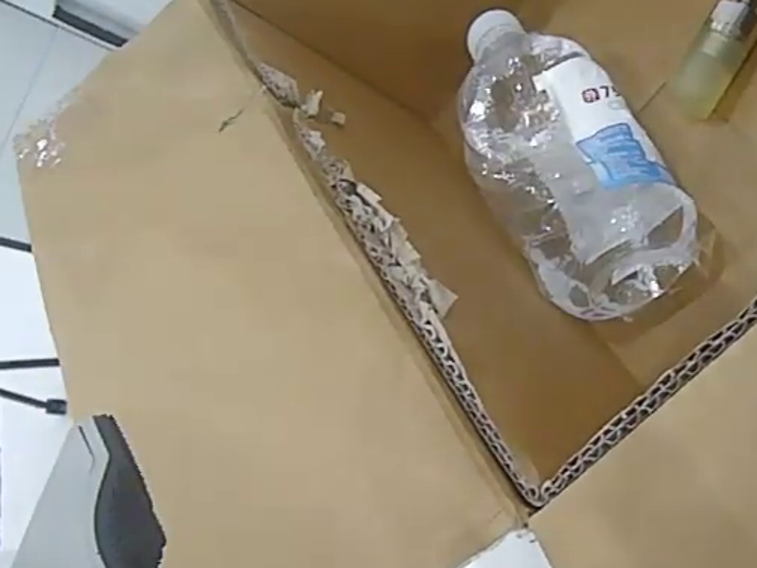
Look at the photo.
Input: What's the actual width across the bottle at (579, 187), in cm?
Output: Looks like 8.1 cm.
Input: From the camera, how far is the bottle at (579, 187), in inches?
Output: Roughly 13.3 in from the viewpoint.
